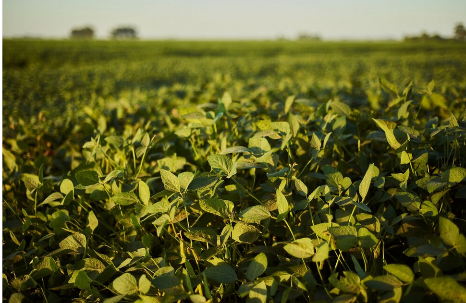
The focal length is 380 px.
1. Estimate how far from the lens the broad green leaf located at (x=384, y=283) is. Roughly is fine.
805 mm.
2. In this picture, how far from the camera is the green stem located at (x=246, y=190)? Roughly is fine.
1018 mm.
